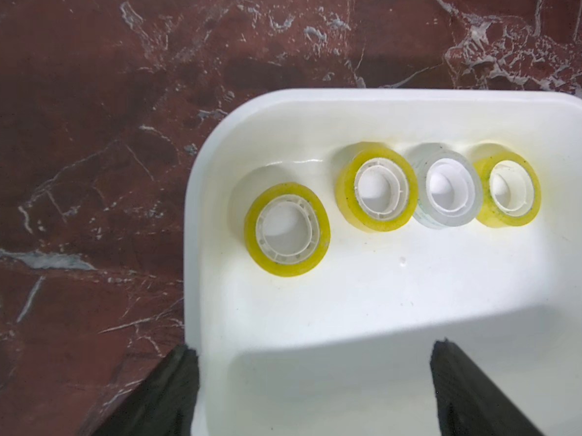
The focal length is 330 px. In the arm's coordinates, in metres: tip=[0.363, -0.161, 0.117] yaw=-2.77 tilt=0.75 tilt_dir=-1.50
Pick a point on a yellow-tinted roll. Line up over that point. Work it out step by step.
Yellow-tinted roll: at (512, 207)
Where the gripper would land: (267, 306)
Error right in the image ≈ 0.162 m
Error up in the image ≈ 0.055 m
Image right, in the arm's axes = (cos(yaw), sin(yaw)) = (cos(-2.77), sin(-2.77)) = (-0.932, -0.363)
Image up, in the arm's axes = (-sin(yaw), cos(yaw)) = (0.363, -0.932)
Move = error right · image right + error up · image up = 0.162 · (-0.932, -0.363) + 0.055 · (0.363, -0.932) = (-0.131, -0.110) m
New position = tip + move = (0.363, -0.161) + (-0.131, -0.110) = (0.232, -0.271) m
Length of the move = √((-0.131)² + (-0.110)²) = 0.171 m
Lined up before the move (within 0.02 m)? 0.171 ≥ 0.02, so no
